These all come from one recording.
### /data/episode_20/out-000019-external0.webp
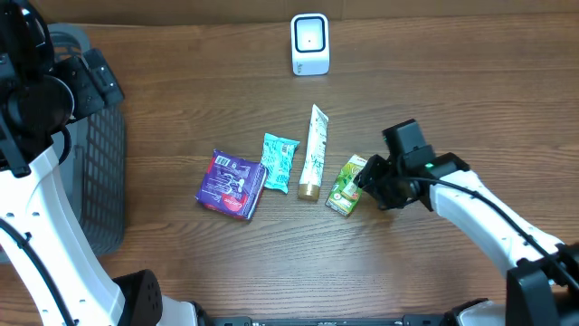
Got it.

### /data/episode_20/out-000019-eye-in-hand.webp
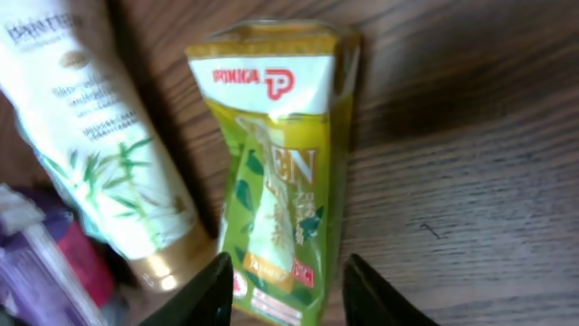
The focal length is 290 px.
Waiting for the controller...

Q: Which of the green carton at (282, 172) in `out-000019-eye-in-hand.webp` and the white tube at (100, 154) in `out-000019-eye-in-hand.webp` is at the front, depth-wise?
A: green carton
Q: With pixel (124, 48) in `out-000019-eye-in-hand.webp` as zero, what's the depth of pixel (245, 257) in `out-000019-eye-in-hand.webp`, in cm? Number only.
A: -4.1
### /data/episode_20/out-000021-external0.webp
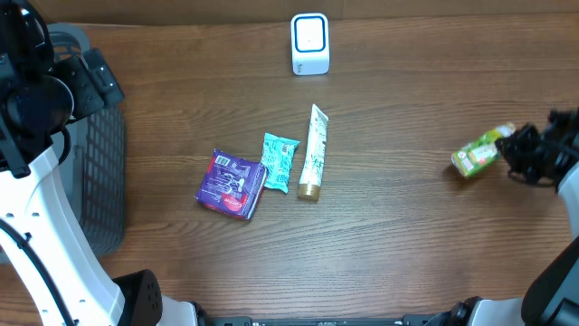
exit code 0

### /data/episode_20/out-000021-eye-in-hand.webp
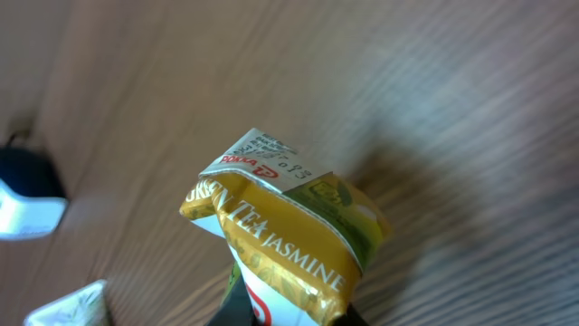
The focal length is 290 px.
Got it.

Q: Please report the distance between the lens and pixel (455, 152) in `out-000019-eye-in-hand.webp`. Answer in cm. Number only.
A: 11.3
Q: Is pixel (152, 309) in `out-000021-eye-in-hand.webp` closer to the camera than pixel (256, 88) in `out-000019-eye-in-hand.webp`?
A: No.
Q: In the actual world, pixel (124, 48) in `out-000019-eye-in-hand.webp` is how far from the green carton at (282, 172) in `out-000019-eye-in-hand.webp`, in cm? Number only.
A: 13.8
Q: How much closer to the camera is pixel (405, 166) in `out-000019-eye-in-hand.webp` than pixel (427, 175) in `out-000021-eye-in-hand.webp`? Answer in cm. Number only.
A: 3.0
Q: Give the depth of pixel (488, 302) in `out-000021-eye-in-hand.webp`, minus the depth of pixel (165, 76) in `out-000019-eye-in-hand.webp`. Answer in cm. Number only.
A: -2.4
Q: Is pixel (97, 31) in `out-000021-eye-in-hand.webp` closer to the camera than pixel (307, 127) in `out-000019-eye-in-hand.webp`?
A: No.
